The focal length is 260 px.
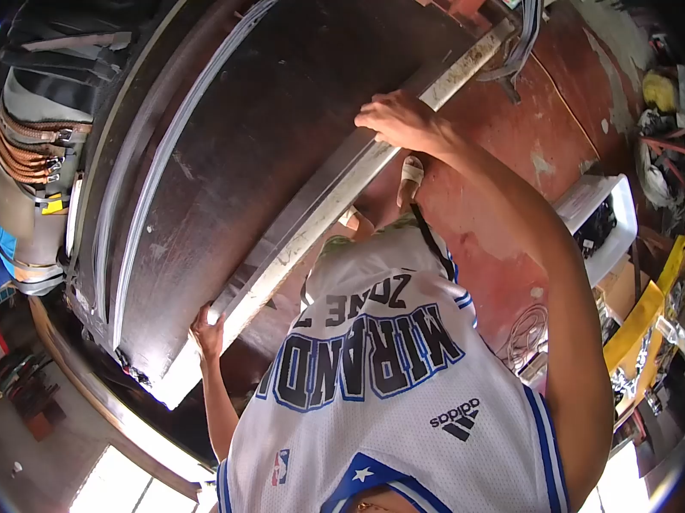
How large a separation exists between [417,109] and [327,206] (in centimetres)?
25.7

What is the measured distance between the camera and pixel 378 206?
1.337m

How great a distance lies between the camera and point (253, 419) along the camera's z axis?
23.5 cm

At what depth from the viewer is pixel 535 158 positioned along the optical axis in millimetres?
1117

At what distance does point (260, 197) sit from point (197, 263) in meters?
0.238

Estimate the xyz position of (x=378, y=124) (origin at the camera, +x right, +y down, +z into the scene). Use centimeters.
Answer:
(4.9, -17.3, 31.2)

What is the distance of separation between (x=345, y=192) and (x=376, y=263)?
146 millimetres

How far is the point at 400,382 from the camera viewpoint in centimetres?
24.2

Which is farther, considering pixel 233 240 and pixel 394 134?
pixel 233 240

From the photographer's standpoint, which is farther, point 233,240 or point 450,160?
point 233,240

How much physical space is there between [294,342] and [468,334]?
21.7 cm

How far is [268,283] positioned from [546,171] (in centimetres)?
156.2

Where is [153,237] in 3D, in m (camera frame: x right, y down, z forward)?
(-0.488, -0.050, 0.552)

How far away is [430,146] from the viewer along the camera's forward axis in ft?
0.969

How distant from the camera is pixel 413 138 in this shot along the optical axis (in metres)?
0.300

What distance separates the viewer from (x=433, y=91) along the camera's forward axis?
15.60 inches

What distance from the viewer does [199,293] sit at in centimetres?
59.3

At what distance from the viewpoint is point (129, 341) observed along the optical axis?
0.724 meters

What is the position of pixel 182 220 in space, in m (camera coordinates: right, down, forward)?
(-0.375, -0.087, 0.534)

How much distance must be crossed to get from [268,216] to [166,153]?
28.5cm
